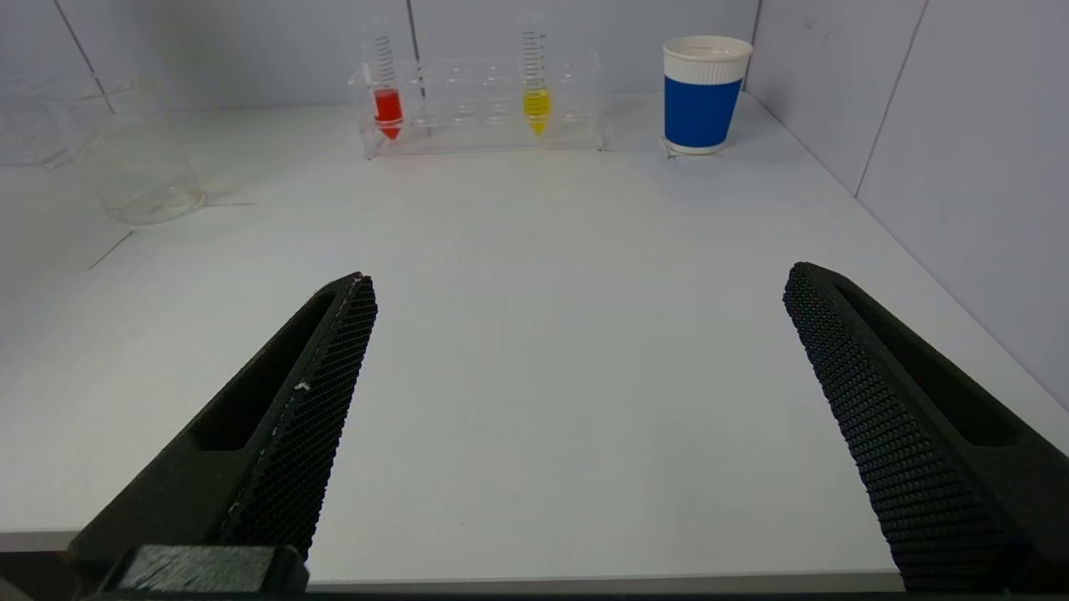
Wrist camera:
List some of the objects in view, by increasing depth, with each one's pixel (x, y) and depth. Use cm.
clear glass beaker: [125, 146]; 41.8 cm
blue white paper cup: [704, 75]; 46.3 cm
tube with yellow liquid: [537, 106]; 51.7 cm
tube with red liquid: [388, 115]; 53.0 cm
clear plastic box: [477, 104]; 61.8 cm

